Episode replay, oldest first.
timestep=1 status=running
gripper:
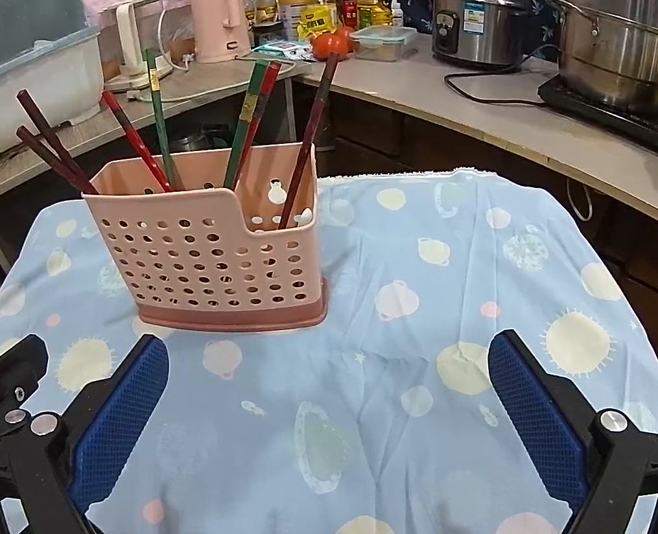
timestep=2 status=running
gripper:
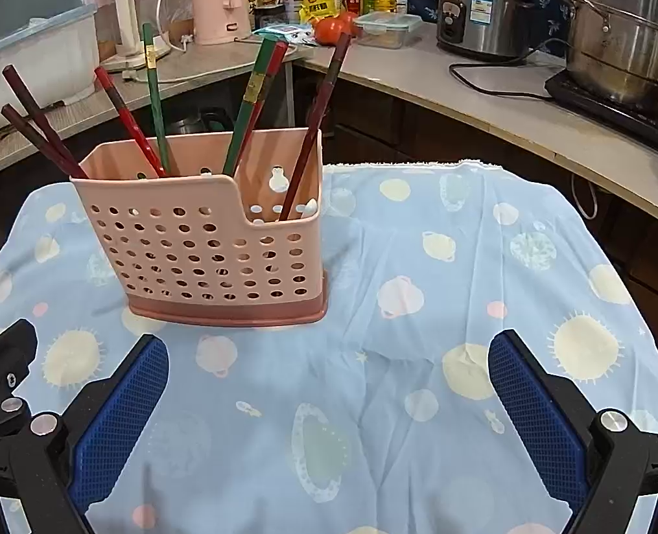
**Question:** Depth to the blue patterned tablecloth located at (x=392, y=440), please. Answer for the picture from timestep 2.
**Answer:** 260 millimetres

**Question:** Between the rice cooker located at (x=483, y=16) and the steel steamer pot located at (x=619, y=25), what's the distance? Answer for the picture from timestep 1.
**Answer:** 361 millimetres

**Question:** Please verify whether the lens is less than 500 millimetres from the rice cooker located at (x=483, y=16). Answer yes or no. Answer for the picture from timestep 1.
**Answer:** no

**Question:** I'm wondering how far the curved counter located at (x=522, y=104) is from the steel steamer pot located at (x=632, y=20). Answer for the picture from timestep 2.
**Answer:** 276 millimetres

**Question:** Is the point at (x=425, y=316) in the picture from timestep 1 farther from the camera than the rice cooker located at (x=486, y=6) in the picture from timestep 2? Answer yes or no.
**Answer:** no

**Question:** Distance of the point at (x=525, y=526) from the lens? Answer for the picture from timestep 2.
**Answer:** 201 millimetres

